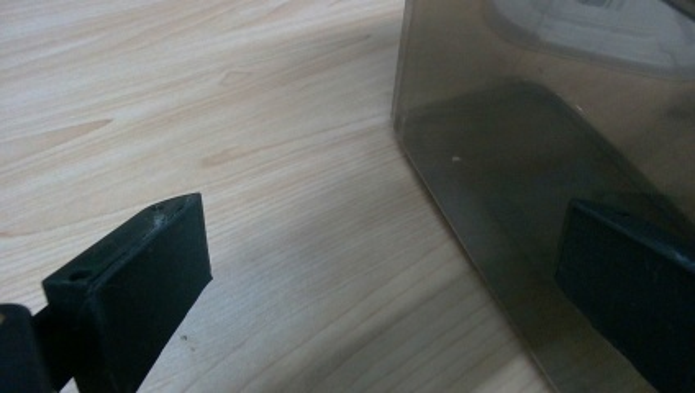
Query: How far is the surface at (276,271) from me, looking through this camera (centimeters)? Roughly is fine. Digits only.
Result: 16
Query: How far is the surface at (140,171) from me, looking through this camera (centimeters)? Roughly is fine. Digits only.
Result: 18
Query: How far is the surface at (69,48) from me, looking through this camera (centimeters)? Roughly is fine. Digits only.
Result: 23
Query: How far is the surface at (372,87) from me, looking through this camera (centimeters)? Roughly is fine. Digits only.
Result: 23
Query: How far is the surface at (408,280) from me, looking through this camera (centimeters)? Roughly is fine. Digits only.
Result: 16
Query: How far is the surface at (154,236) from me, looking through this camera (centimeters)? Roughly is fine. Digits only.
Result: 7
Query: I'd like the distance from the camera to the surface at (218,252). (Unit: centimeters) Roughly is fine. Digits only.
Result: 16
